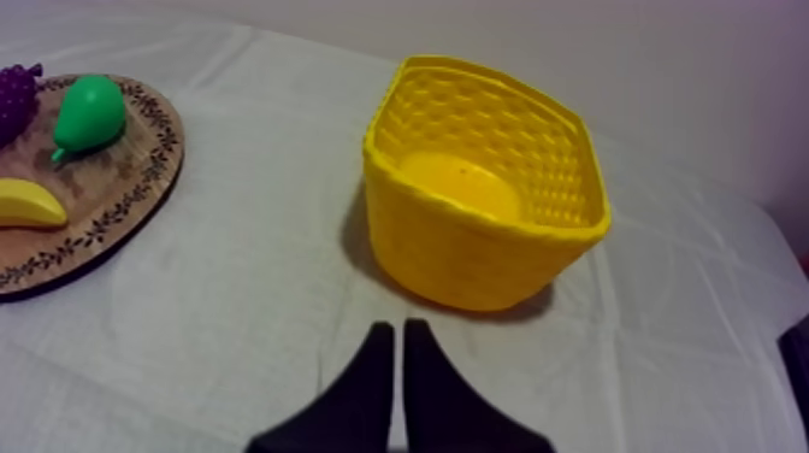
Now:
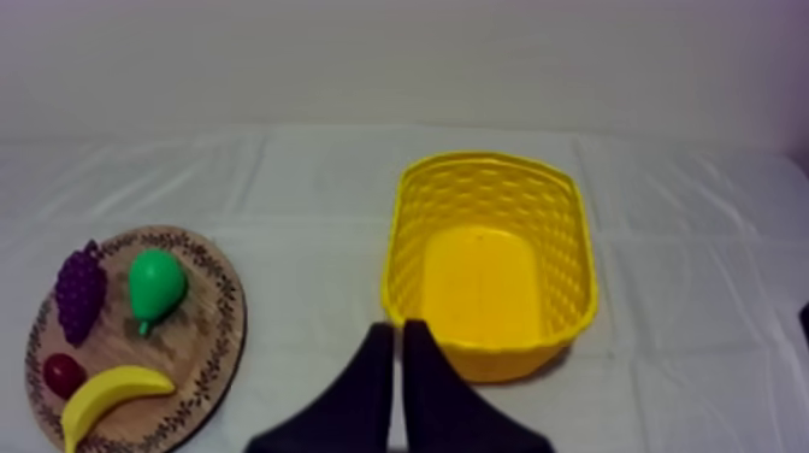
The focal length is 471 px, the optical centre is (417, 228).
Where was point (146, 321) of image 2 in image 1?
[63, 148]
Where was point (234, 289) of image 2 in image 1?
[175, 142]
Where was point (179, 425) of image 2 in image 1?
[54, 263]
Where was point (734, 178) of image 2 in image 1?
[717, 209]
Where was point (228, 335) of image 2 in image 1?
[151, 183]
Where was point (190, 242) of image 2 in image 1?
[143, 95]
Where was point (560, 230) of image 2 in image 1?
[557, 172]
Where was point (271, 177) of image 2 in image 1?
[249, 67]
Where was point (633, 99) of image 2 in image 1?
[633, 104]
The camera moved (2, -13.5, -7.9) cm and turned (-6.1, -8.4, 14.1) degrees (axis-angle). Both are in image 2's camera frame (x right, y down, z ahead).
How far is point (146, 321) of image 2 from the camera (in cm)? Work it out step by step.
Match in image 1: (63, 148)
Lens distortion: too large to triangulate
Depth ≈ 43.6 cm
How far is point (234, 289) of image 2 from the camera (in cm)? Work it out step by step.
Match in image 1: (175, 142)
Lens distortion: too large to triangulate
Depth ≈ 47.7 cm
